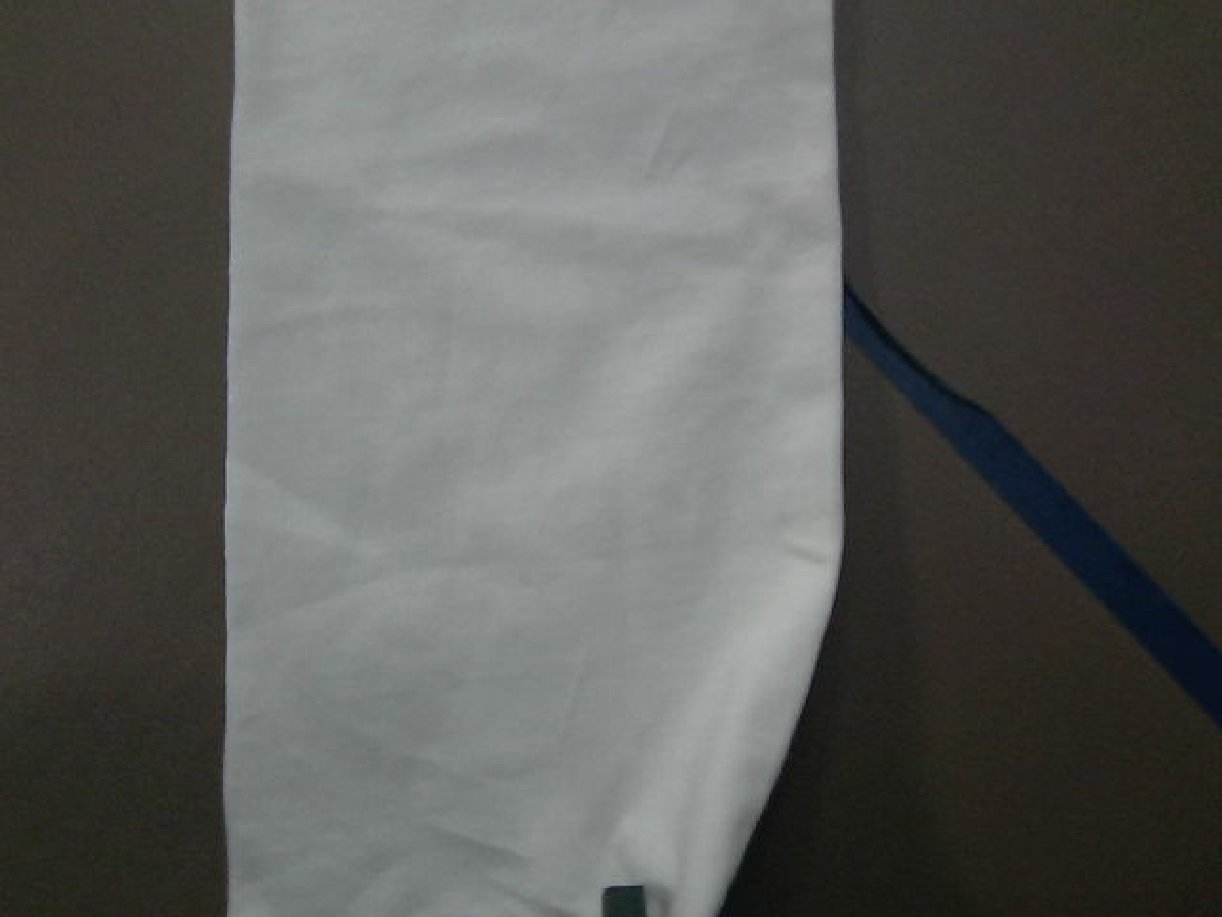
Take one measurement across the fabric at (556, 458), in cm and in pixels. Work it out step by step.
Physical size ~ 12.2 cm
Edge pixels: (228, 458), (839, 458)
Apparent size = 839 - 228 = 611 px
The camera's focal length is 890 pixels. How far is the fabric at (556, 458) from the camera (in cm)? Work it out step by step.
Depth = focal length * physical size / apparent size = 890 * 12.2 / 611 = 17.8 cm
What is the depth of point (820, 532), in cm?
16.3
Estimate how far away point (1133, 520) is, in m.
0.166
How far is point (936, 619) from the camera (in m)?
0.166
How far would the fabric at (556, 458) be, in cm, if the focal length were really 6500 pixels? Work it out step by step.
Depth = focal length * physical size / apparent size = 6500 * 12.2 / 611 = 129.8 cm
